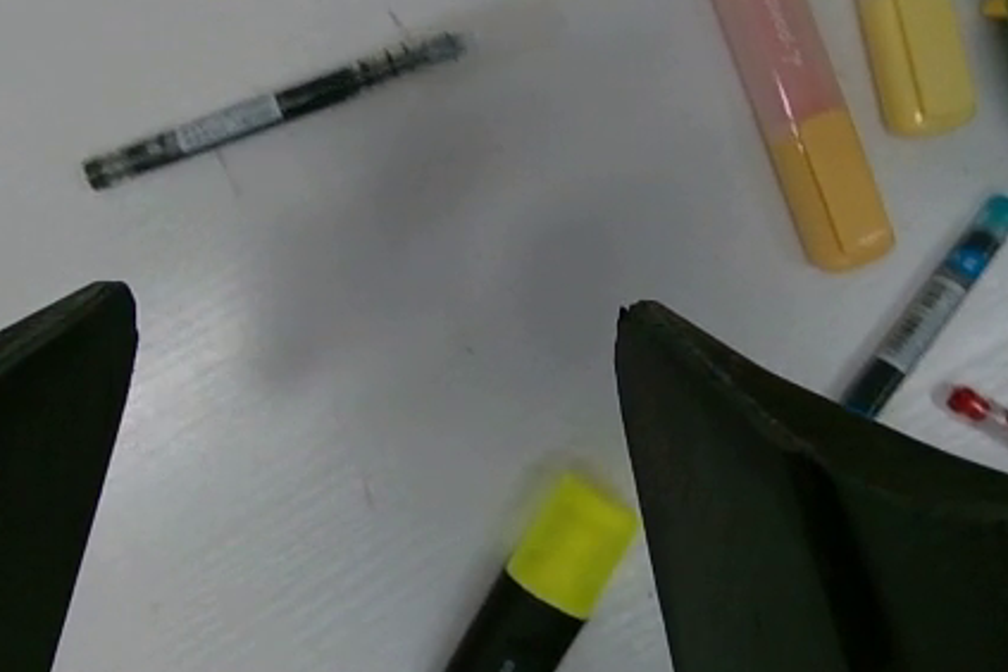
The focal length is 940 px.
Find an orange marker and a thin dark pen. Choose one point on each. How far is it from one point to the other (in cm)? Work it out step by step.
Orange marker: pixel (787, 98), depth ≈ 26.2 cm
Thin dark pen: pixel (277, 106), depth ≈ 26.4 cm
Offset in the image plane ≈ 14.3 cm
Depth offset = 26.4 - 26.2 = 0.2 cm
Total distance = √(offset in the image plane² + depth offset²) = √(14.3² + 0.2²) = 14.3 cm
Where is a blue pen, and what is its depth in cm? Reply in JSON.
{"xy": [932, 301], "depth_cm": 26.7}
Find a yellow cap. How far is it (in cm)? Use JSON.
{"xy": [573, 544], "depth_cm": 25.9}
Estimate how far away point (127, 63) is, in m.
0.270
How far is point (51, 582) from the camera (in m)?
0.119
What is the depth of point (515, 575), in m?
0.261
